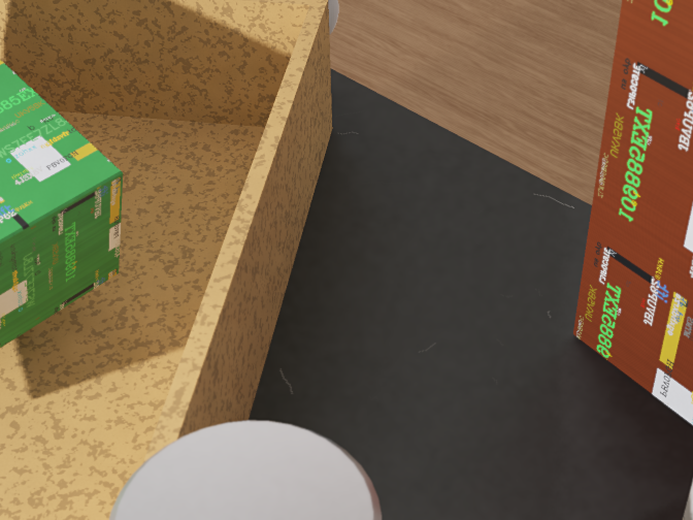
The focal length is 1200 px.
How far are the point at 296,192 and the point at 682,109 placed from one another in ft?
0.63

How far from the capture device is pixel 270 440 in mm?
302

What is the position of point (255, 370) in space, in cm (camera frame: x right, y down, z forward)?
(-3.6, 4.4, 47.6)

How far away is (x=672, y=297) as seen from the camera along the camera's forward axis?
441mm

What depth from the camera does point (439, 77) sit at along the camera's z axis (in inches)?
78.70

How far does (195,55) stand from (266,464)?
1.121ft

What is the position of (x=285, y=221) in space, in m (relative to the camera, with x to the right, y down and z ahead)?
(-0.026, -0.017, 0.512)

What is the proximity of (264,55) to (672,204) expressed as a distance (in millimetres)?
244

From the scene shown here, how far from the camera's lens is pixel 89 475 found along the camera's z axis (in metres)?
0.45

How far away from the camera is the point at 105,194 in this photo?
44.5 cm

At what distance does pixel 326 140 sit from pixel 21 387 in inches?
8.07

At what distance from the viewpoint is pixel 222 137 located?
0.61m

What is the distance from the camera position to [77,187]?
0.43m

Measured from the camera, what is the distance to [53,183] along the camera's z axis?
0.43m

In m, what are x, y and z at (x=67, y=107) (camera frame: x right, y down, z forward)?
(-0.146, -0.080, 0.630)

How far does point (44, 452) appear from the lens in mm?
456
